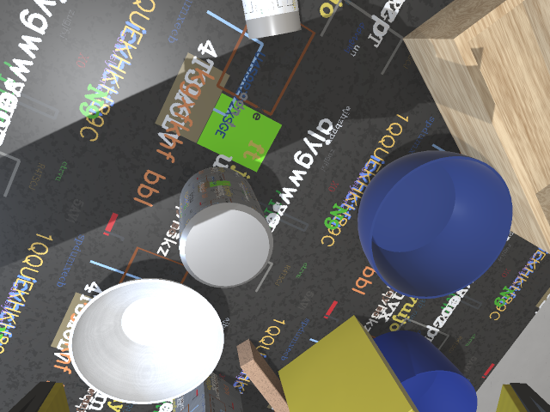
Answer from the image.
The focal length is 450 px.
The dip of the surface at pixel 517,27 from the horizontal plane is 0°.
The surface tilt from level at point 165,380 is 46°.
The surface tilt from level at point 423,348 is 85°.
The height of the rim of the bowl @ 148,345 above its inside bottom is 39 millimetres.
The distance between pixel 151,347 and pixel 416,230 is 320 millimetres.
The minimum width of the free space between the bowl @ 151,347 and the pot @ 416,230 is 158 millimetres.
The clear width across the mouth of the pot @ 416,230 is 143 millimetres.
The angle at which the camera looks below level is 67°.
